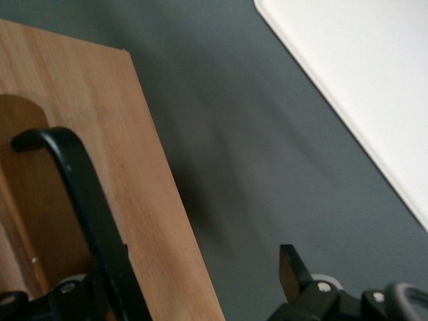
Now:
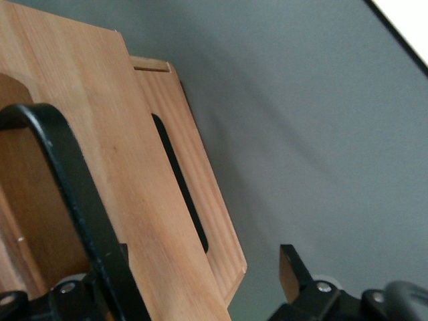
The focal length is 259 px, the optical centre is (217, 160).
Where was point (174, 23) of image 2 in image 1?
[138, 62]
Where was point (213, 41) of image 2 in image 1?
[170, 79]
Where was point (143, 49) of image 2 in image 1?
hidden
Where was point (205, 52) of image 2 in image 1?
[164, 89]
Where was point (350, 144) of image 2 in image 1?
[285, 177]
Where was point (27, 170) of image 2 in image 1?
moved
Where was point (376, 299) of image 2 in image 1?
on the gripper
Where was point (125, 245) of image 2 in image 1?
on the gripper
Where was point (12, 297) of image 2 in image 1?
on the gripper
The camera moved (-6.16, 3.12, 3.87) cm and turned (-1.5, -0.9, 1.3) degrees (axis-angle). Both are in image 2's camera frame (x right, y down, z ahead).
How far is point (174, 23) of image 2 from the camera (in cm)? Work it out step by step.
In image 1: (138, 62)
Lens distortion: small
With the camera's turn undone = (138, 62) rotated by (1.5, 0.9, -1.3) degrees = (139, 56)
Disparity in x = 139 − 174 = -35 px
Pixels from centre = 139 − 217 = -78 px
Depth = (focal length × move right − pixels from centre × move ahead) / disparity = (259 × (-6.16) − (-78) × 3.87) / (-35) = (-1595.44 − (-301.86)) / (-35) = -1293.58 / (-35) = 37.0 cm
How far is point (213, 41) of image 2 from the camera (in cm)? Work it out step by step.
In image 1: (170, 79)
Lens distortion: small
With the camera's turn undone = (170, 79) rotated by (1.5, 0.9, -1.3) degrees = (172, 73)
Disparity in x = 172 − 213 = -41 px
Pixels from centre = 172 − 217 = -45 px
Depth = (focal length × move right − pixels from centre × move ahead) / disparity = (259 × (-6.16) − (-45) × 3.87) / (-41) = (-1595.44 − (-174.15)) / (-41) = -1421.29 / (-41) = 34.7 cm
